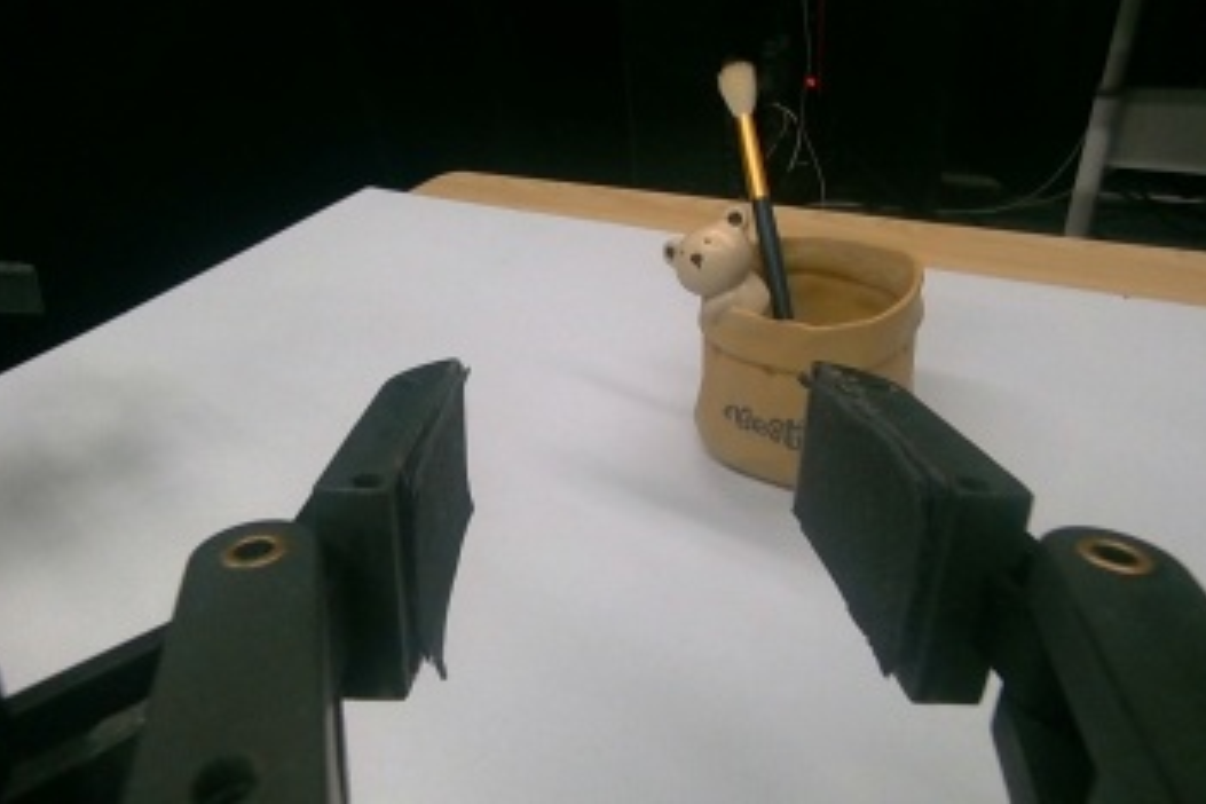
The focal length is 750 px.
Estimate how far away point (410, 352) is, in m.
0.439
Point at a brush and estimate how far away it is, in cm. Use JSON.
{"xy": [733, 80], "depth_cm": 29.3}
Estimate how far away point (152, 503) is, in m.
0.366
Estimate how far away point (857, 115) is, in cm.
180.9
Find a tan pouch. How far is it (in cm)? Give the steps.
Position in the image: (857, 280)
Endpoints: (717, 454), (901, 255)
Span in pixels = sqrt((901 - 717)**2 + (454 - 255)**2) = 271 px
Actual span ~ 10.0 cm
Depth = focal length * actual span / span in pixels = 750 * 10.0 / 271 = 27.7 cm
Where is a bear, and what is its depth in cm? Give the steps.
Position in the image: (709, 255)
Endpoints: (678, 279), (754, 259)
Span in pixels = sqrt((754 - 678)**2 + (279 - 259)**2) = 79 px
Actual span ~ 2.7 cm
Depth = focal length * actual span / span in pixels = 750 * 2.7 / 79 = 25.6 cm
